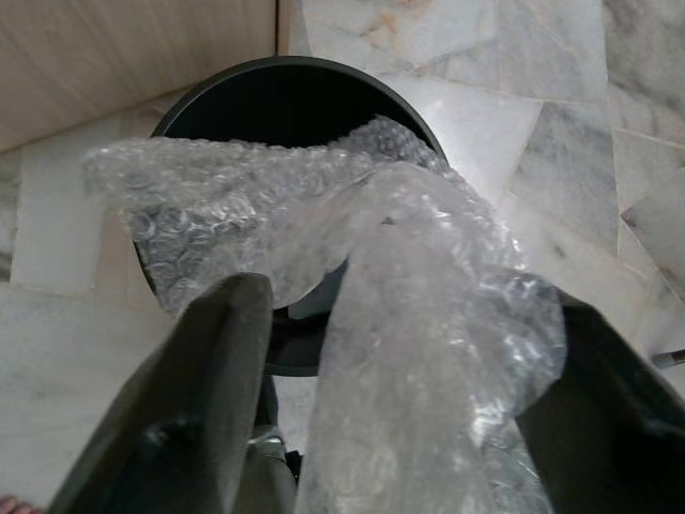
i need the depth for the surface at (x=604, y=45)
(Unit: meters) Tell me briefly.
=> From the lens, the surface at (x=604, y=45) is about 0.85 meters away.
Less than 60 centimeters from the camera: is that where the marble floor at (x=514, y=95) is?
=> No
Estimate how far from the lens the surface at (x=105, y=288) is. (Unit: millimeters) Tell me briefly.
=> The range from the camera to the surface at (x=105, y=288) is 613 millimeters.
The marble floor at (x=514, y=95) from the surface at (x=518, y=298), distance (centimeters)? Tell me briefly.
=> Going straight from the marble floor at (x=514, y=95) to the surface at (x=518, y=298) covers 82 centimeters.
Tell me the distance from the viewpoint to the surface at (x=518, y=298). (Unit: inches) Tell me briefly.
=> The surface at (x=518, y=298) sits 3 inches from the camera.
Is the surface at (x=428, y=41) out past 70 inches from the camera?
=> No
